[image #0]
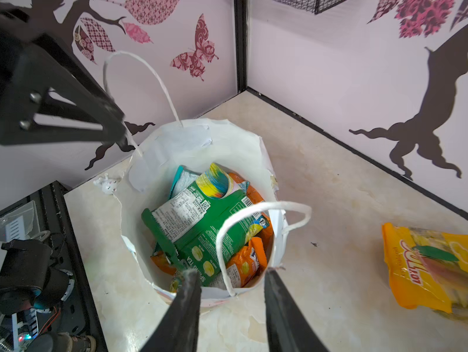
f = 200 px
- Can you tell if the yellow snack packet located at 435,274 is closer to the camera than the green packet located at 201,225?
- No
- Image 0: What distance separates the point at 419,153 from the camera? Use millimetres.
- 497mm
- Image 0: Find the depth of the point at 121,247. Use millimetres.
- 456mm
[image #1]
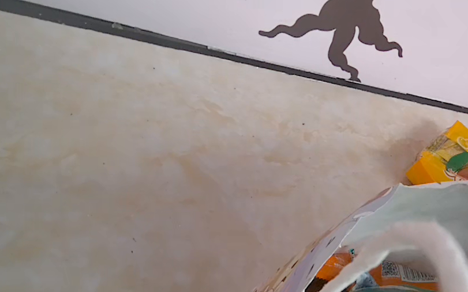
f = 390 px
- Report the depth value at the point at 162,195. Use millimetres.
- 449mm
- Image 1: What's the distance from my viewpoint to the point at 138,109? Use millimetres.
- 517mm
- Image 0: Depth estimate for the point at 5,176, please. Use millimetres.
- 498mm
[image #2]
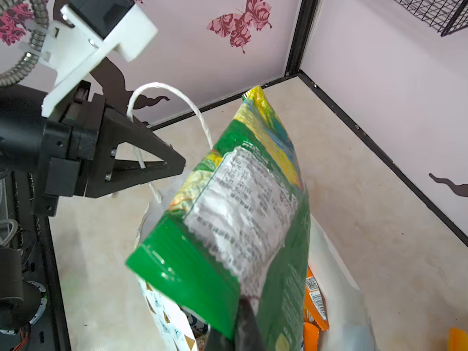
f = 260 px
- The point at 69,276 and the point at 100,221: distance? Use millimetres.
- 101mm
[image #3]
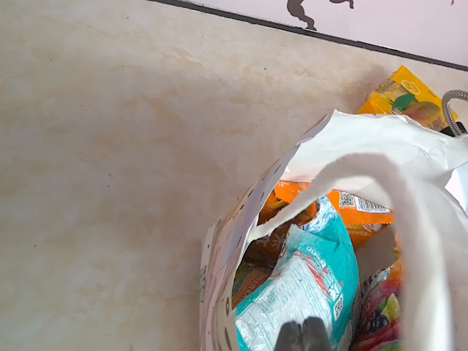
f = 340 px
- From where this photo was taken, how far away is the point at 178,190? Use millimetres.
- 421mm
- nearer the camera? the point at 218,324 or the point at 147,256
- The point at 218,324
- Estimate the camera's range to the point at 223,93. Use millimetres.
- 503mm
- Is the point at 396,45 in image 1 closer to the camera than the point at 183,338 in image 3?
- No
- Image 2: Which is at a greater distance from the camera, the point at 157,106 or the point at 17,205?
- The point at 157,106
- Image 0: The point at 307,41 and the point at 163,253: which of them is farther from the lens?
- The point at 307,41
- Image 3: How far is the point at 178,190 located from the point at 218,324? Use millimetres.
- 261mm
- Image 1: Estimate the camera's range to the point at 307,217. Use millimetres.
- 468mm
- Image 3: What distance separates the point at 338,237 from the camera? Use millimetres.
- 233mm
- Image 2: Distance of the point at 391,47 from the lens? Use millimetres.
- 549mm
